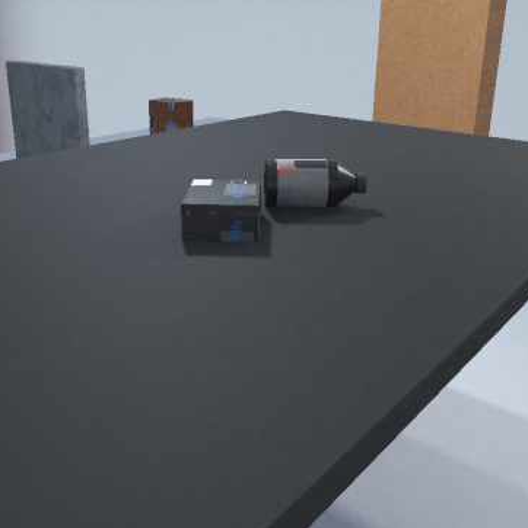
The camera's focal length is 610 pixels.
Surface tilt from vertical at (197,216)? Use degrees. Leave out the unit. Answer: 0
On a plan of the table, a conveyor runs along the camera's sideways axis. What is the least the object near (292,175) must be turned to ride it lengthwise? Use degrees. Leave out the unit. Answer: 3
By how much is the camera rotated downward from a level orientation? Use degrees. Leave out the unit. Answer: 23
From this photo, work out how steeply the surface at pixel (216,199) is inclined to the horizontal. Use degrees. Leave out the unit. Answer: 2
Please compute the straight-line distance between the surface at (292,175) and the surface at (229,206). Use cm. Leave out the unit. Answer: 15
